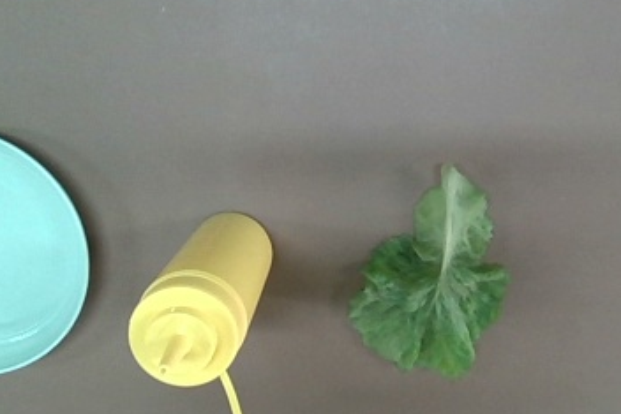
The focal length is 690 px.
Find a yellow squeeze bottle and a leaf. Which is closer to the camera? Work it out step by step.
Yellow squeeze bottle: at (191, 321), depth ≈ 37.4 cm
Leaf: at (426, 305), depth ≈ 53.8 cm
Comparison: 37.4 < 53.8
Closer to the camera: yellow squeeze bottle
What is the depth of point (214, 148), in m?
0.52
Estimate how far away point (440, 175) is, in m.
0.53
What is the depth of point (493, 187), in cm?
53.4
